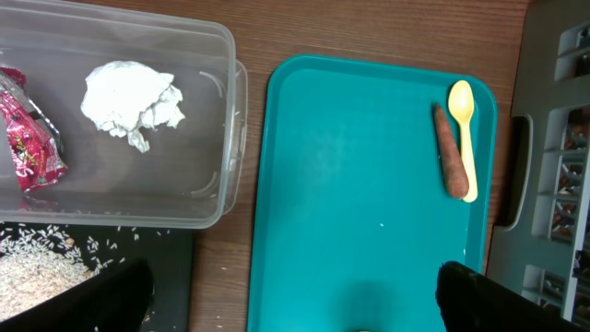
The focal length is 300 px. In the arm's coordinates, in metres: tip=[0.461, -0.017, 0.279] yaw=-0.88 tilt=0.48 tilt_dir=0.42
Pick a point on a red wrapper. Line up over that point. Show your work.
Red wrapper: pixel (40, 166)
Where the gripper would land: (263, 194)
Gap right in the image ≈ -0.235 m
Gap up in the image ≈ 0.031 m
Image right, in the arm's axes = (cos(yaw), sin(yaw)) = (cos(-0.88), sin(-0.88)) = (0.637, -0.771)
Image up, in the arm's axes = (-sin(yaw), cos(yaw)) = (0.771, 0.637)
Move = gap right × image right + gap up × image up = -0.235 × (0.637, -0.771) + 0.031 × (0.771, 0.637) = (-0.126, 0.201) m
Target = tip + move = (0.461, -0.017) + (-0.126, 0.201) = (0.335, 0.184) m
Length of the move = √((-0.126)² + 0.201²) = 0.237 m
Lined up before the move (within 0.02 m)? 0.237 ≥ 0.02, so no
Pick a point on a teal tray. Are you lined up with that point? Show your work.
Teal tray: pixel (361, 227)
Where the gripper would land: (263, 194)
Gap right in the image ≈ 0.126 m
Gap up in the image ≈ -0.042 m
Image right, in the arm's axes = (cos(yaw), sin(yaw)) = (cos(-0.88), sin(-0.88)) = (0.637, -0.771)
Image up, in the arm's axes = (-sin(yaw), cos(yaw)) = (0.771, 0.637)
Move = gap right × image right + gap up × image up = 0.126 × (0.637, -0.771) + (-0.042) × (0.771, 0.637) = (0.048, -0.124) m
Target = tip + move = (0.461, -0.017) + (0.048, -0.124) = (0.509, -0.141) m
Length of the move = √(0.048² + (-0.124)²) = 0.133 m
Lined up (within 0.02 m)? 0.133 ≥ 0.02, so no
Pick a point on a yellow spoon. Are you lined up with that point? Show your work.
Yellow spoon: pixel (462, 107)
Where the gripper would land: (263, 194)
Gap right in the image ≈ 0.255 m
Gap up in the image ≈ 0.115 m
Image right, in the arm's axes = (cos(yaw), sin(yaw)) = (cos(-0.88), sin(-0.88)) = (0.637, -0.771)
Image up, in the arm's axes = (-sin(yaw), cos(yaw)) = (0.771, 0.637)
Move = gap right × image right + gap up × image up = 0.255 × (0.637, -0.771) + 0.115 × (0.771, 0.637) = (0.251, -0.123) m
Target = tip + move = (0.461, -0.017) + (0.251, -0.123) = (0.712, -0.140) m
Length of the move = √(0.251² + (-0.123)²) = 0.280 m
Lined up (within 0.02 m)? 0.280 ≥ 0.02, so no
